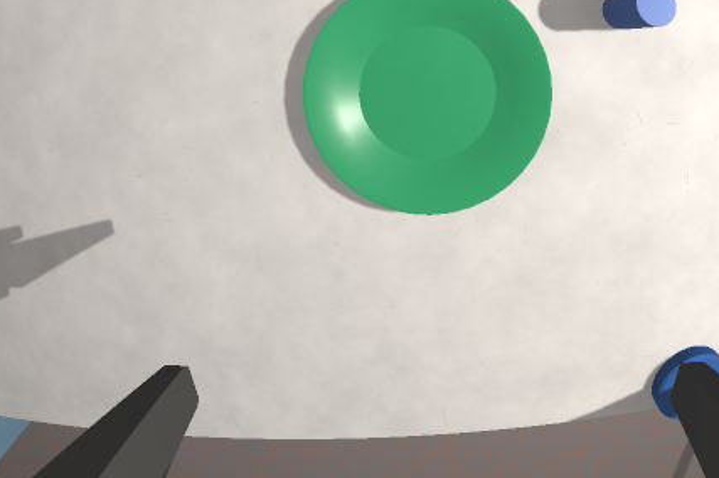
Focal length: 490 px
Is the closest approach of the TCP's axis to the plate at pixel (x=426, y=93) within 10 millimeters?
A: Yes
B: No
B: No
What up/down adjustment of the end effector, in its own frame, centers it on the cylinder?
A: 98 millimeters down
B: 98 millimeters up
B: 98 millimeters up
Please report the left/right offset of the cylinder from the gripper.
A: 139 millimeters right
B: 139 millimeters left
A: 139 millimeters right
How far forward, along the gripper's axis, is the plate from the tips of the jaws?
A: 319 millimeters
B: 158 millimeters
A: 319 millimeters
